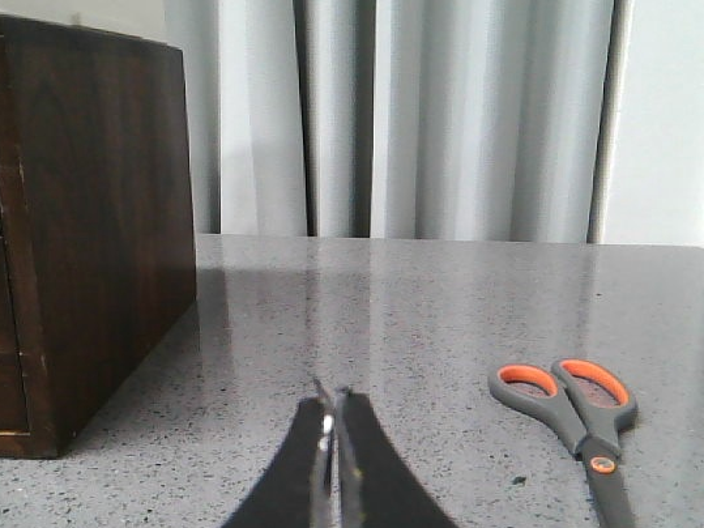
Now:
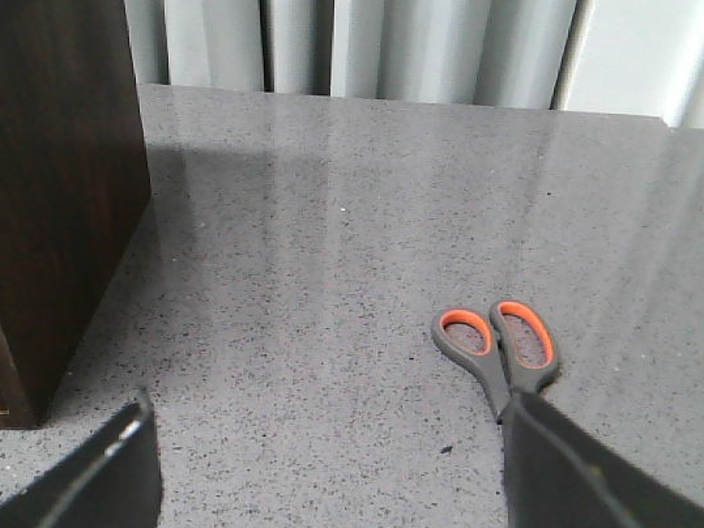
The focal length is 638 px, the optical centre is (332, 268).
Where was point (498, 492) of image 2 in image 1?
[587, 518]
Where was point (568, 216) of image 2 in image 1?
[622, 308]
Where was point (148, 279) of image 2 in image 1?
[188, 351]
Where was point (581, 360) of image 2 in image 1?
[663, 410]
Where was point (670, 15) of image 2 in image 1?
[689, 146]
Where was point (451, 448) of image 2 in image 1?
[524, 480]
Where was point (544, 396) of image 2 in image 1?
[625, 438]
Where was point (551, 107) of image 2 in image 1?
[588, 242]
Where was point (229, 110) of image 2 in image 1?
[274, 247]
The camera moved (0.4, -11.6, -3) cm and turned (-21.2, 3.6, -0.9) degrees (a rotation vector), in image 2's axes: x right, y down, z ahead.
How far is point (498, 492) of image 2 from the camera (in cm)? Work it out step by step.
Same point in image 1: (587, 518)
Lens distortion: small
Without the rotation = (587, 518) rotated by (21.2, -3.6, 0.9) degrees = (524, 271)
Disparity in y = 271 − 492 = -221 px
Pixels from centre = 271 − 268 = 3 px
Depth = (focal length × move down − pixels from centre × move ahead) / disparity = (638 × (-11.6) − 3 × (-3)) / (-221) = (-7400.8 − (-9)) / (-221) = -7391.8 / (-221) = 33.4 cm
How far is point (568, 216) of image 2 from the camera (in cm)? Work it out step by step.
Same point in image 1: (622, 308)
Lens distortion: small
Without the rotation = (622, 308) rotated by (21.2, -3.6, 0.9) degrees = (588, 72)
Disparity in y = 72 − 216 = -144 px
Pixels from centre = 72 − 268 = -196 px
Depth = (focal length × move down − pixels from centre × move ahead) / disparity = (638 × (-11.6) − (-196) × (-3)) / (-144) = (-7400.8 − 588) / (-144) = -7988.8 / (-144) = 55.5 cm
